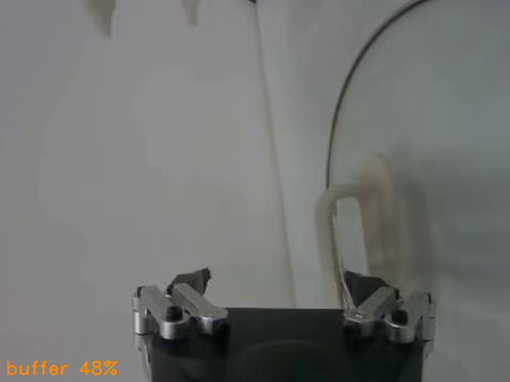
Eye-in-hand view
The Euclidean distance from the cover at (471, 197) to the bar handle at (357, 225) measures 5 in.
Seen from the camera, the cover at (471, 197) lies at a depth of 7 in.
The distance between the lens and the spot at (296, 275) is 21 in.
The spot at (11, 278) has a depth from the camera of 20 in.
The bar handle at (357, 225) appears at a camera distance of 12 in.
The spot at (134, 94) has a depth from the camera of 21 in.
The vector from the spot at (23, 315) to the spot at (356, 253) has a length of 19 in.
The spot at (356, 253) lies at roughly 13 in from the camera.
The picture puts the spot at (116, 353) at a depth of 21 in.
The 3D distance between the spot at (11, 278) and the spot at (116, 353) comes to 7 in.
